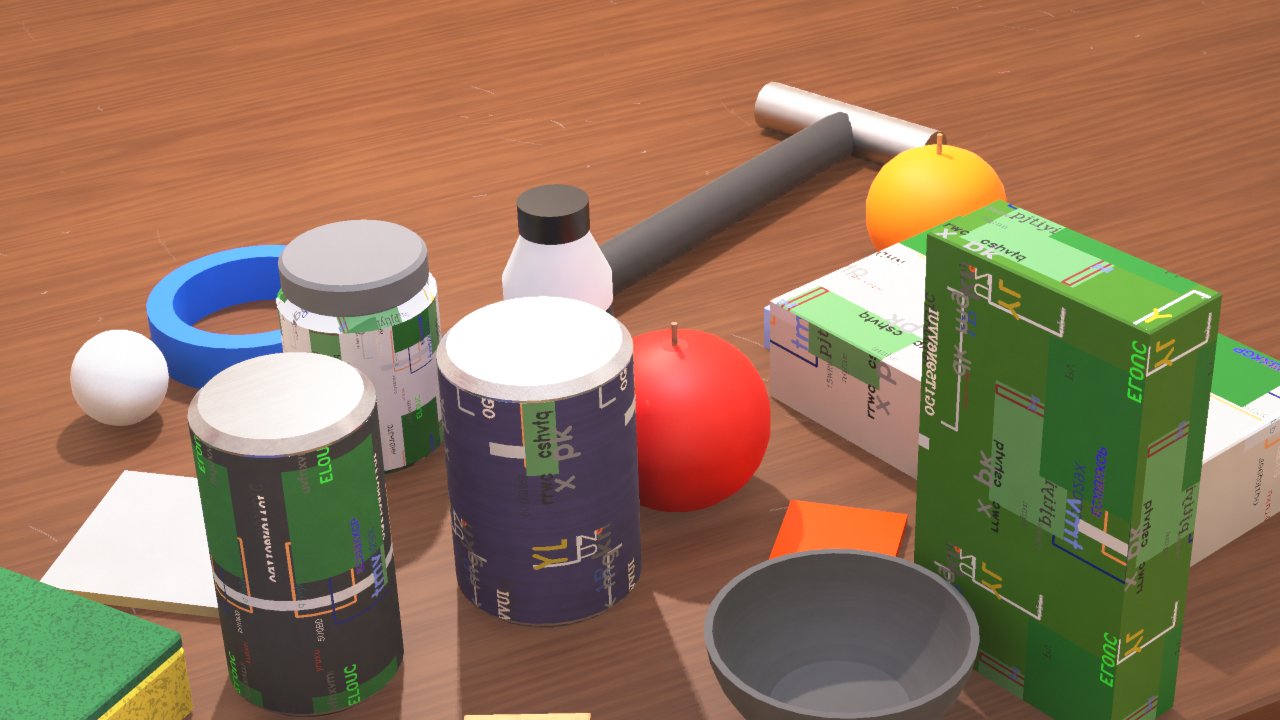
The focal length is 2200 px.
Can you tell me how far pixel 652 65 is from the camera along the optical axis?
1.318 meters

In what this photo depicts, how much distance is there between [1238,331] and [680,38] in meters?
0.452

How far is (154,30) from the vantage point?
139.1cm

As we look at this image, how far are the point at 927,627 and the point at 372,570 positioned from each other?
20.4 centimetres

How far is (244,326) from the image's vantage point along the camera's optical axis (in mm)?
1061

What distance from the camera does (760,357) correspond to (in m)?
1.021

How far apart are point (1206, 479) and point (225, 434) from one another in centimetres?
37.6

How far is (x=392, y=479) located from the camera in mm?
943

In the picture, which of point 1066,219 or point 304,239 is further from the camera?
point 1066,219

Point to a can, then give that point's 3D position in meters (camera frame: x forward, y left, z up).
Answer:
(541, 459), at (0.806, 0.036, -0.037)

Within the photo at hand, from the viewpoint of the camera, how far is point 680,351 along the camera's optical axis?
0.887m

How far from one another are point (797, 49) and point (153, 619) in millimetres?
621

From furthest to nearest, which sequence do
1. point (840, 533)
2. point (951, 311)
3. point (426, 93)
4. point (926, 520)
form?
point (426, 93)
point (840, 533)
point (926, 520)
point (951, 311)

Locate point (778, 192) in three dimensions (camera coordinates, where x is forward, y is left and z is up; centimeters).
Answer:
(114.4, -7.2, 8.7)

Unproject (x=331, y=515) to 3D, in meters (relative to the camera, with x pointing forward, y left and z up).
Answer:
(0.765, 0.107, -0.054)

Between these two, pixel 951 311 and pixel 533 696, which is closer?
pixel 951 311

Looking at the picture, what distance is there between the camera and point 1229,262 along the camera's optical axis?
1085mm

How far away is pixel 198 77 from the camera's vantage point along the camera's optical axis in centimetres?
132.4
